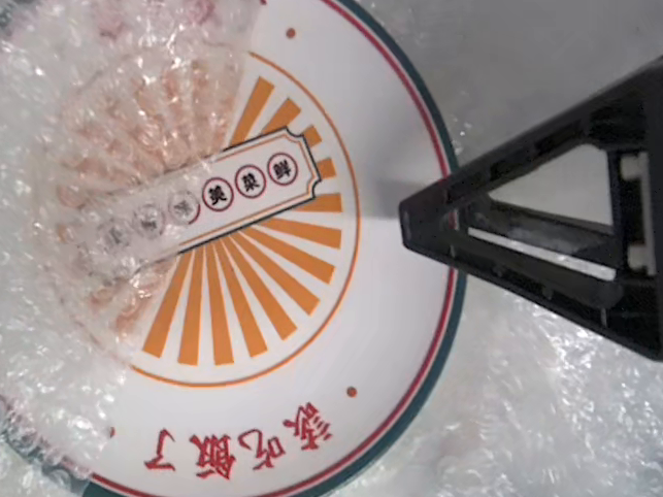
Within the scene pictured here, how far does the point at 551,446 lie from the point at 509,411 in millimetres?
24

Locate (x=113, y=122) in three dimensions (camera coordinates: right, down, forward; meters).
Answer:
(-0.073, -0.040, 0.222)

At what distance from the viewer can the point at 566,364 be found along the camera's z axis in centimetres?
32.0

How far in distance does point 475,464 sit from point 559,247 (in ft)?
0.381

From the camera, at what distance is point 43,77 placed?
0.211 meters

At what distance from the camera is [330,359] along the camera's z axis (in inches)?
9.81

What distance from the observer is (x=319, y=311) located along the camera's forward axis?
9.85 inches

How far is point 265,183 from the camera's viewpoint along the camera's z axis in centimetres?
24.6

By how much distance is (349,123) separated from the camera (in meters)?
0.259

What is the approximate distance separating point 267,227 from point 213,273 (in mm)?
25

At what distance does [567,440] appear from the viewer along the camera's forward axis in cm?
31.7

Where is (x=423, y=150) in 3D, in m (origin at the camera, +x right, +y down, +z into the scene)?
(0.029, -0.033, 0.267)

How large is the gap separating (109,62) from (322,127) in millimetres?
78

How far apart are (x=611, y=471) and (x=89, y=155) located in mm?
248

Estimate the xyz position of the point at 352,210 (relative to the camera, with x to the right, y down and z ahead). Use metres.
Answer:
(0.005, -0.012, 0.258)

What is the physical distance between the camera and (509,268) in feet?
0.685

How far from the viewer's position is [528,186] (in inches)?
10.08
